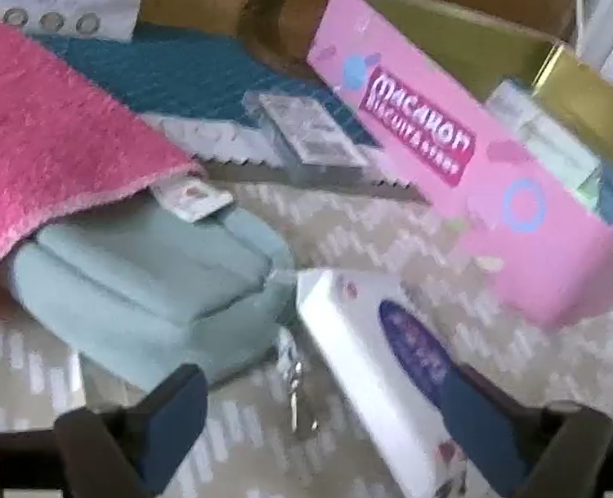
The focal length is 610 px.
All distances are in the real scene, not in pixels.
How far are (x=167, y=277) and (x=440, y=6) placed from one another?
0.402 m

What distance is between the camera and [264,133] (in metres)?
0.342

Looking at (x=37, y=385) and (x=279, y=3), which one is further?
(x=279, y=3)

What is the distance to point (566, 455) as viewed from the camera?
0.079m

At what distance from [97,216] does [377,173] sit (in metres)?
0.193

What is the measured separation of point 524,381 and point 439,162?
0.140m

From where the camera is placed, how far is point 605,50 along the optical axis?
656mm

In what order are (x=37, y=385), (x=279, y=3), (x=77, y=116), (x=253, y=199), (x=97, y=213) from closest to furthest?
(x=37, y=385)
(x=97, y=213)
(x=77, y=116)
(x=253, y=199)
(x=279, y=3)

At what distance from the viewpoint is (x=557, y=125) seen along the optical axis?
0.352 meters

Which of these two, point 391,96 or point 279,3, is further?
point 279,3

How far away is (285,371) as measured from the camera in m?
0.204

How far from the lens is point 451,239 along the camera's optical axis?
1.065ft

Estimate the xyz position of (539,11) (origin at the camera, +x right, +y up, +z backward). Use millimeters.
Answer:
(246, 252, -578)

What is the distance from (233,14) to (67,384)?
408 mm

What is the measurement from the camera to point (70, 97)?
24.6 centimetres

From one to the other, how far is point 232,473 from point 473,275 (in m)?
0.177

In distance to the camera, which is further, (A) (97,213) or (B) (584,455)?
(A) (97,213)

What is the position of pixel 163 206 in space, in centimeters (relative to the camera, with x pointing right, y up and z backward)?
(-5.5, 1.6, -22.9)

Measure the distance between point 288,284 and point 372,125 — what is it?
0.208 m

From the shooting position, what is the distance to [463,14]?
0.498 m

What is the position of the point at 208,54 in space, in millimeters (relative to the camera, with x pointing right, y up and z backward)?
(-72, 140, -420)

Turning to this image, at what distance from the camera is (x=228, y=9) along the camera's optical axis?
498 mm

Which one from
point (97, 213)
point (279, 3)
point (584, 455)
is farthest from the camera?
point (279, 3)
